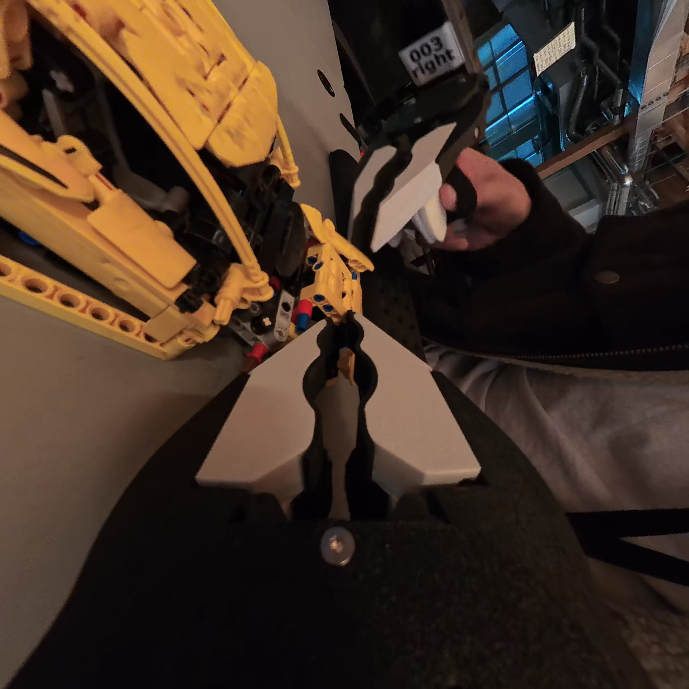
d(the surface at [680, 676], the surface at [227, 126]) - 12 inches
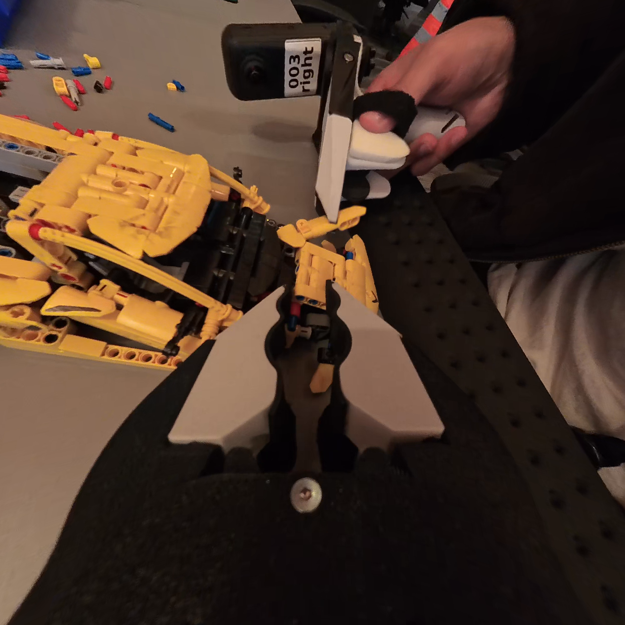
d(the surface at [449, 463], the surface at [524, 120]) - 12 inches
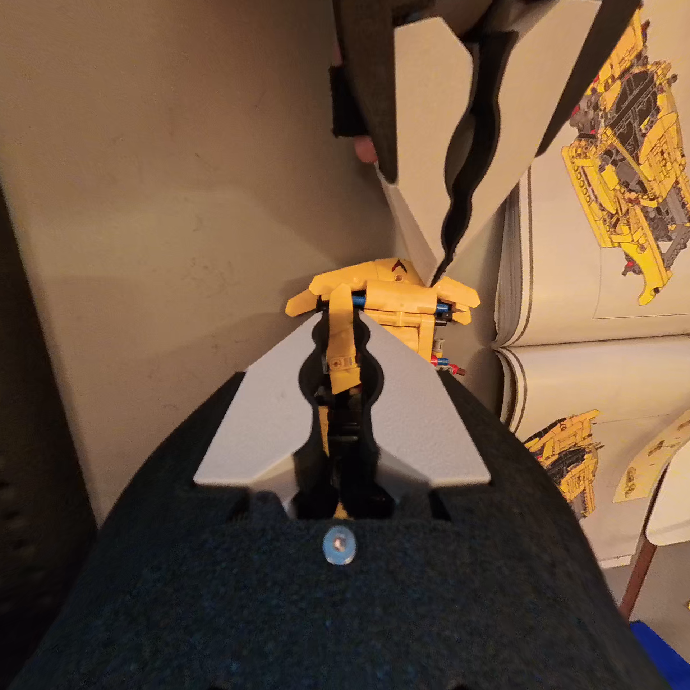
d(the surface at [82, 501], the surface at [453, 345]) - 11 inches
